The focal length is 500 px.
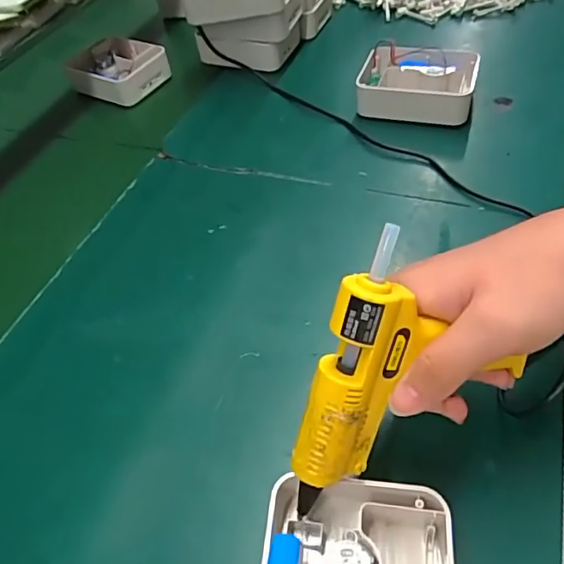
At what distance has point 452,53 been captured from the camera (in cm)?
57.3

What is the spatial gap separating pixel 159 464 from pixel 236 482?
5.7 cm

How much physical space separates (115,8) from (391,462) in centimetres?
101.8

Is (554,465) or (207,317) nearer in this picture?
(554,465)

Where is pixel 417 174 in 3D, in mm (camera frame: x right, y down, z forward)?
(140, -111, 514)

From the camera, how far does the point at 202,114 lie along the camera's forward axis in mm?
665

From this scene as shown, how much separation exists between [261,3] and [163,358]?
0.441m

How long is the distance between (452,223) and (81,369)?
1.150ft

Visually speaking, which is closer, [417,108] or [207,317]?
[207,317]

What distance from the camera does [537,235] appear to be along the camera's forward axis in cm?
27.9

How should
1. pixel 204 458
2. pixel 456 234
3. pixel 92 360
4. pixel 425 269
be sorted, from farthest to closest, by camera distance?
1. pixel 456 234
2. pixel 92 360
3. pixel 204 458
4. pixel 425 269

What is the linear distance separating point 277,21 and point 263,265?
1.123ft

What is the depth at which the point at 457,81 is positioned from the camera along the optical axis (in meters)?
0.542

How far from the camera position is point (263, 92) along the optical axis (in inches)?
25.53

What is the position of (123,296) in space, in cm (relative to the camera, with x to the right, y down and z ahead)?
(-14.3, 1.2, 45.3)

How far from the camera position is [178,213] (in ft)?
1.692

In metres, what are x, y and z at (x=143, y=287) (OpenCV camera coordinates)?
(-0.125, 0.005, 0.455)

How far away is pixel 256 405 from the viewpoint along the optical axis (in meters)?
0.375

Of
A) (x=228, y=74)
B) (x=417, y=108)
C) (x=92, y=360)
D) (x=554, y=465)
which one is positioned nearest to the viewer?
(x=554, y=465)

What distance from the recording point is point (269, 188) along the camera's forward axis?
522 mm

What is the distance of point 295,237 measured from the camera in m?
0.480

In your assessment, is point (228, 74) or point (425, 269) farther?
point (228, 74)

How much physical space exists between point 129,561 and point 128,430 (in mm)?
86
